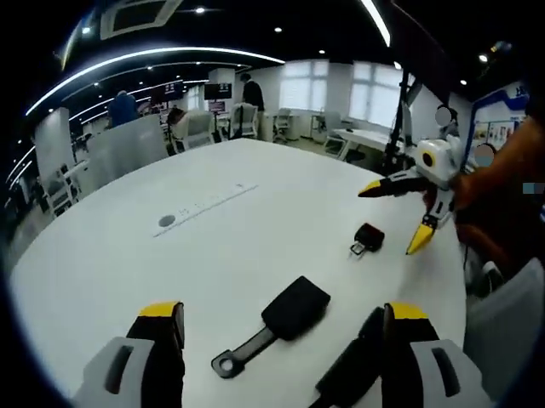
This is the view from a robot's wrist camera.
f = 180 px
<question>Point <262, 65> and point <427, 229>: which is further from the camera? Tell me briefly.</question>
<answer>Point <262, 65> is the more distant one.</answer>
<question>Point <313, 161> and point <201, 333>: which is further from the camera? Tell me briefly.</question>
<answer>Point <313, 161> is the more distant one.</answer>
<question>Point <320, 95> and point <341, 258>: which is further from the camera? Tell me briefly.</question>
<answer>Point <320, 95> is the more distant one.</answer>
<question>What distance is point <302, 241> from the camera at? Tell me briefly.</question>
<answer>Around 0.311 m.</answer>
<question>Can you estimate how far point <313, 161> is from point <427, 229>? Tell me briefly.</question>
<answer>Around 0.547 m, point to point.</answer>
